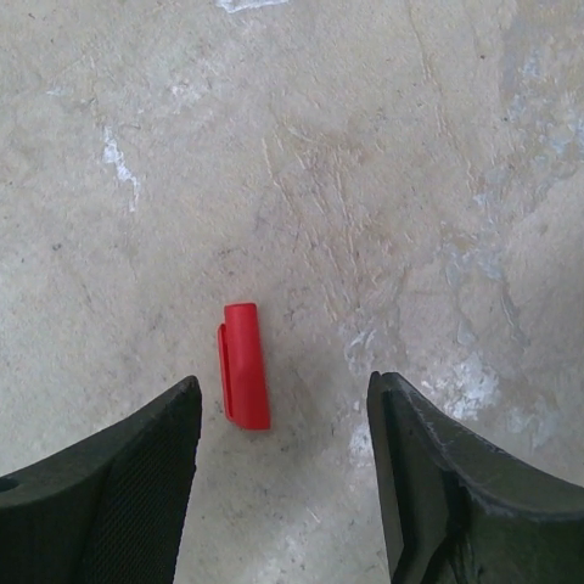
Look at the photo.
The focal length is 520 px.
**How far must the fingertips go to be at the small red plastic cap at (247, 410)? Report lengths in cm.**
Something like 3.1 cm.

